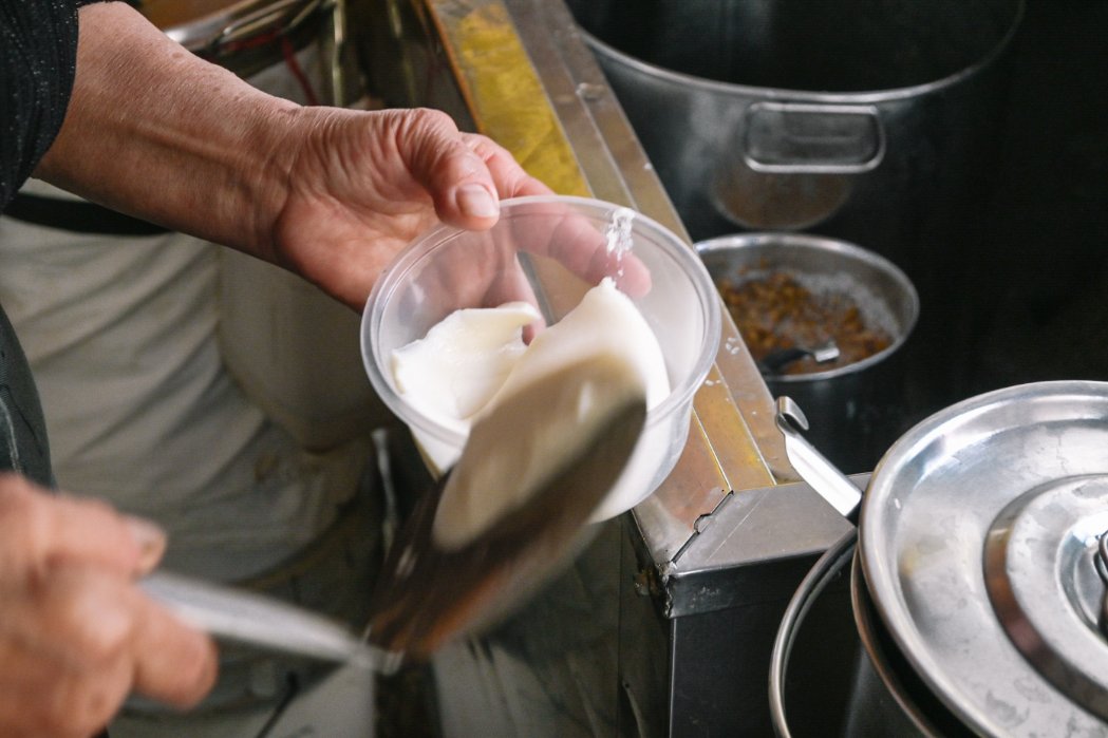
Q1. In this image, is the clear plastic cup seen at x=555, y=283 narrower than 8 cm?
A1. nope

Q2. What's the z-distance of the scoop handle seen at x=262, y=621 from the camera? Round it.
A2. The camera depth at the scoop handle seen at x=262, y=621 is 45 cm.

